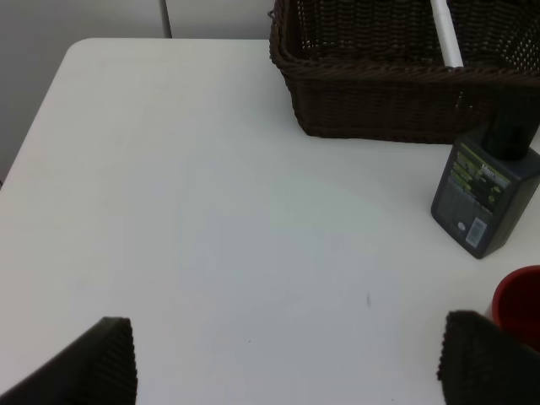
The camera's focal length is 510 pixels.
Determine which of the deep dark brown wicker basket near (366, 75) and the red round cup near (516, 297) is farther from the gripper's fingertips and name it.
the deep dark brown wicker basket
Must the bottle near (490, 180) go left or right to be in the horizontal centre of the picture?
left
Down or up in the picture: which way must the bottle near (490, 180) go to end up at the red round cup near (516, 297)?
down
